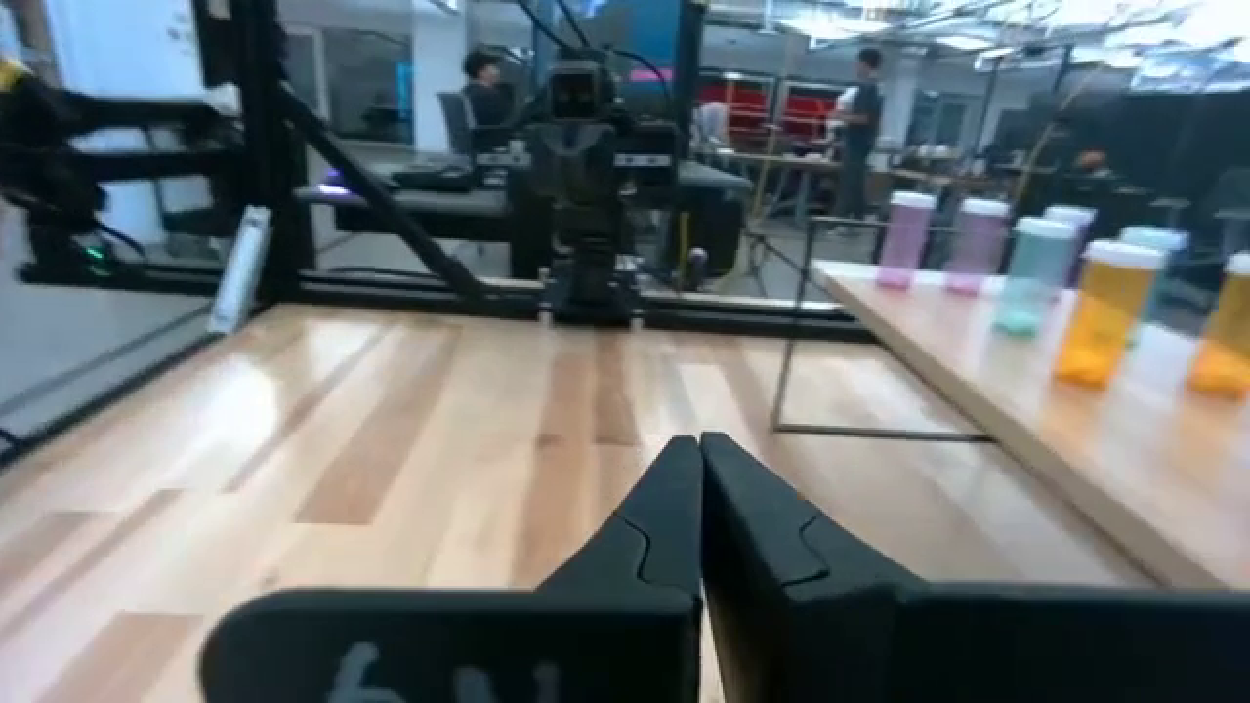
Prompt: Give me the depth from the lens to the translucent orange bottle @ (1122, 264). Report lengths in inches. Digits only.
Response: 10

